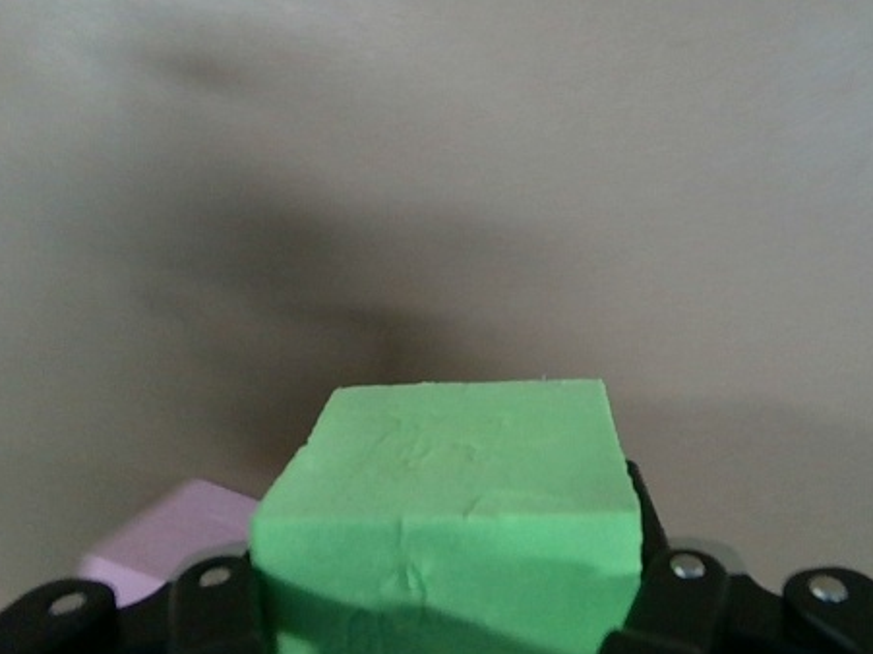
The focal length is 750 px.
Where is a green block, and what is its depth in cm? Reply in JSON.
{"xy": [450, 529], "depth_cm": 10.6}
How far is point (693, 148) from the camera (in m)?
0.268
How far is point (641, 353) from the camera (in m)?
0.275
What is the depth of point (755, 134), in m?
0.264
